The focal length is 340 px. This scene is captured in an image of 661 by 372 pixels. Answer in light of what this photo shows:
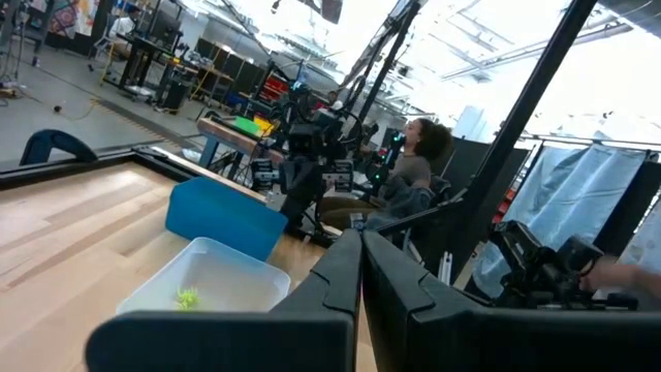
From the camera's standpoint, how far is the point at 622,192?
2.087 metres

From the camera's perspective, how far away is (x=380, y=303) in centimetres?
7.9

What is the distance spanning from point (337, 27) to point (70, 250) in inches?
197.33

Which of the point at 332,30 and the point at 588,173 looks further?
the point at 332,30

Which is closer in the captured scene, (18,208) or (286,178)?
(18,208)

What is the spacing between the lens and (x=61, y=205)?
0.455m

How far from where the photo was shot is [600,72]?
9.986 ft

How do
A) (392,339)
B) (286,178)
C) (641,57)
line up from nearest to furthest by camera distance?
(392,339)
(286,178)
(641,57)

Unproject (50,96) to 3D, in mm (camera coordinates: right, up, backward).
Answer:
(-3156, 1030, -3696)

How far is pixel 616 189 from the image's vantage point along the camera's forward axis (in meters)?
2.118

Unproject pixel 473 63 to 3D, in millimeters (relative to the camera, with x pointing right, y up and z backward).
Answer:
(1929, 1713, -4550)

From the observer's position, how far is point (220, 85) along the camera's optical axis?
513.1cm

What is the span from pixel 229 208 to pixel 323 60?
467.4cm

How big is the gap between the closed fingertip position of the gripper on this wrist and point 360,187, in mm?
1857

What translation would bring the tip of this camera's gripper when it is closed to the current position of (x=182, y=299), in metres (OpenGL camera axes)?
(-0.187, -0.111, -0.282)

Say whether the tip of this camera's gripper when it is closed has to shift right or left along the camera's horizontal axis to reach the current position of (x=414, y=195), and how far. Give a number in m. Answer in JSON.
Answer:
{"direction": "right", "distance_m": 0.444}

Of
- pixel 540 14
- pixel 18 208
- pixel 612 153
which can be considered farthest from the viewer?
pixel 540 14

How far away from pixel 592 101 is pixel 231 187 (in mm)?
3724

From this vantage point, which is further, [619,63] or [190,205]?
[619,63]

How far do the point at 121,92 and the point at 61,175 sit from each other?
227.94 inches

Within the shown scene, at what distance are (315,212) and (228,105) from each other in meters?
4.845

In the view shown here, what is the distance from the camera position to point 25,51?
15.371 feet

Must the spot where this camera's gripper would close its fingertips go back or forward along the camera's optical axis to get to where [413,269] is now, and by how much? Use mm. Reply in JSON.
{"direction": "back", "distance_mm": 34}

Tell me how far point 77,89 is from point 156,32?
139.8cm

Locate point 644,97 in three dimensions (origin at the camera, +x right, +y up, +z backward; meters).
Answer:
(2.594, 0.756, -2.750)

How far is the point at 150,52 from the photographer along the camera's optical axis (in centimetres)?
509.2

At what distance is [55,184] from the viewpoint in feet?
1.623
